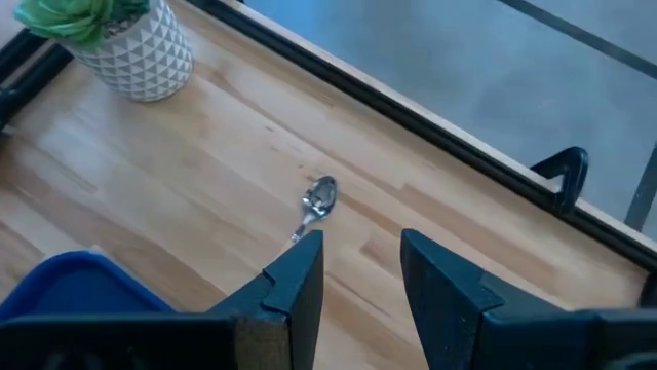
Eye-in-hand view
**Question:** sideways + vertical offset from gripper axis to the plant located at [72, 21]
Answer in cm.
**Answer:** 28.4 centimetres to the left, 9.6 centimetres up

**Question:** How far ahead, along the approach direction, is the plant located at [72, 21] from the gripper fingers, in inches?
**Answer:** 11.2 inches

